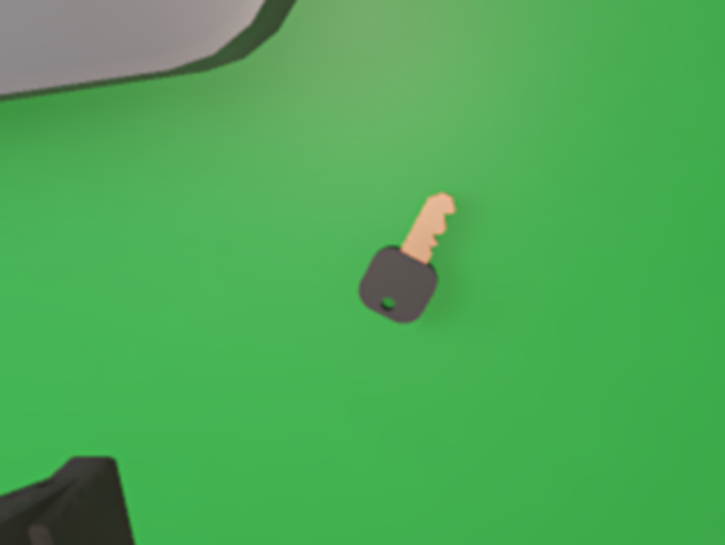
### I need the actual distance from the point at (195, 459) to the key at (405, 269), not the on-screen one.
~9.7 centimeters

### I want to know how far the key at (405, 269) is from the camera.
~17.0 centimeters

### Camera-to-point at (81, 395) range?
~20.4 centimeters

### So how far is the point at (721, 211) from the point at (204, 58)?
~13.9 centimeters

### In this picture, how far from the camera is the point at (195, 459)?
~20.5 centimeters

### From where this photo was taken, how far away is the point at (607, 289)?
~16.5 centimeters

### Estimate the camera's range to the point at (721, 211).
~15.3 centimeters

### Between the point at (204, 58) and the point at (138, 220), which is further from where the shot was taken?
the point at (138, 220)

